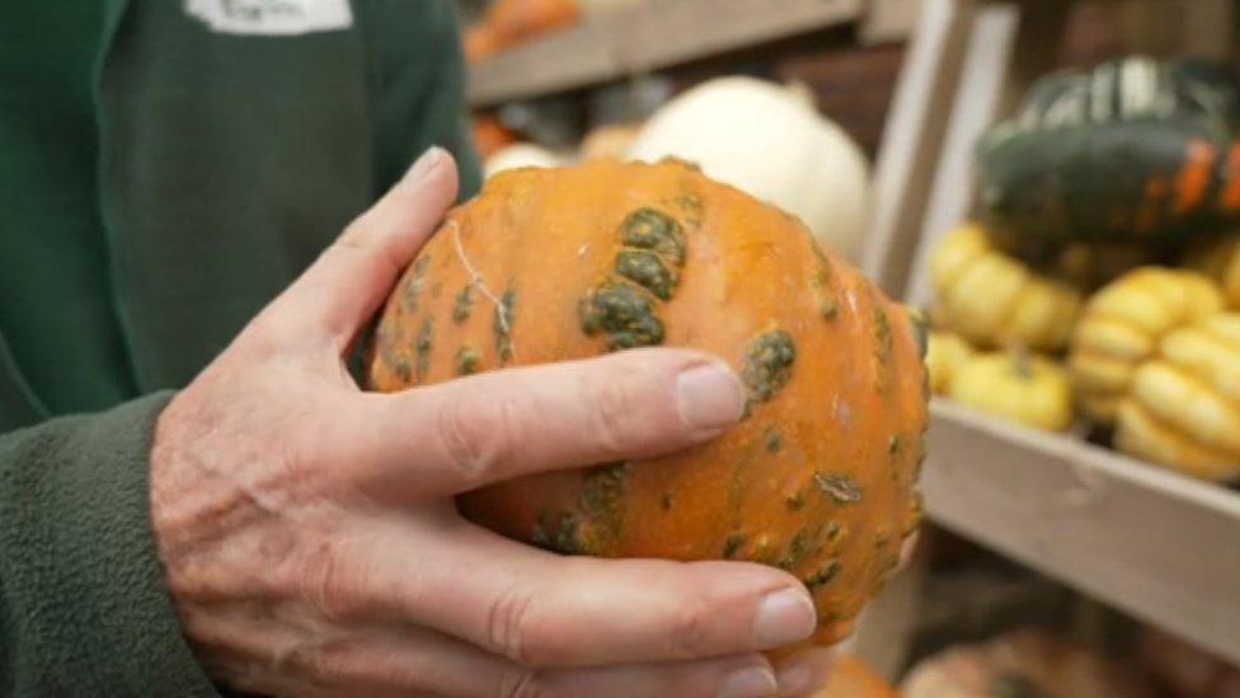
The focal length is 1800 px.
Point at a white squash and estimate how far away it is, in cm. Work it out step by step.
Pixel: (769, 153)
Endpoints: (665, 104), (868, 204)
Span in pixels = sqrt((868 - 665)^2 + (204 - 104)^2) = 226 px
Physical span ≈ 14.0 cm
Depth = focal length * physical span / span in pixels = 1800 * 14.0 / 226 = 111.5 cm
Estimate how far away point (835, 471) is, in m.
0.44
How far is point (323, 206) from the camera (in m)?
0.68
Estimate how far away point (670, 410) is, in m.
0.40
